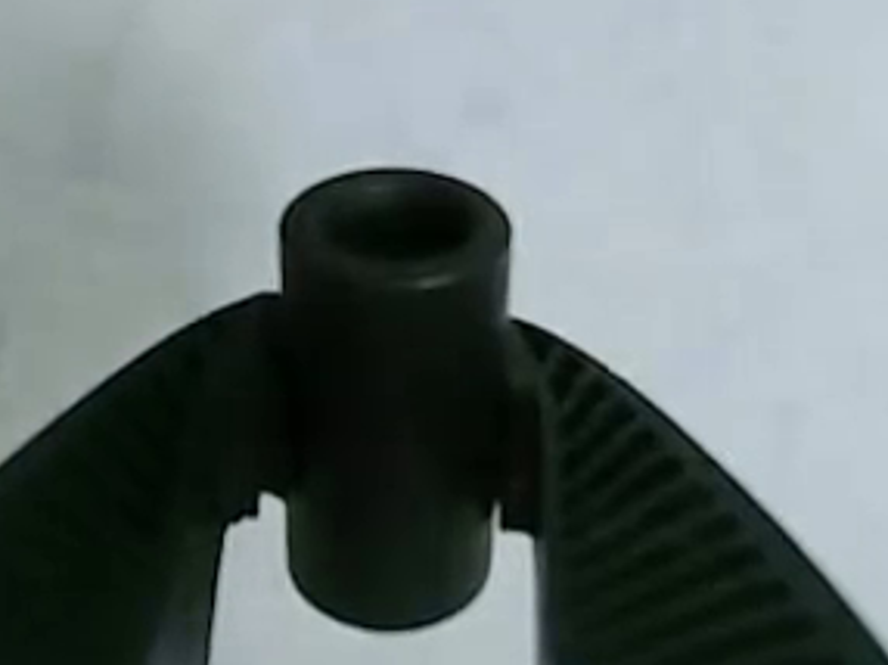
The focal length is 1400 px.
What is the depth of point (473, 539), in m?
0.132
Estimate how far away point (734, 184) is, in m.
0.199
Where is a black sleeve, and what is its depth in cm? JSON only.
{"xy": [395, 445], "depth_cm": 12.3}
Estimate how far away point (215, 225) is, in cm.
19.6
